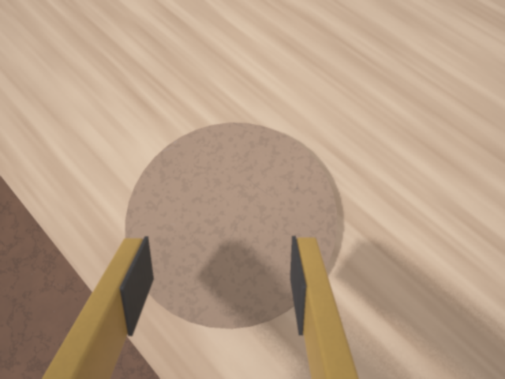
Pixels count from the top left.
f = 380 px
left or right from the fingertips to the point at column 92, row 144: left
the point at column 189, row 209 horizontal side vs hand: left
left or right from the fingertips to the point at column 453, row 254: right
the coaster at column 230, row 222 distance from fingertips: 30 mm
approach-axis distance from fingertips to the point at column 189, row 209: 35 mm
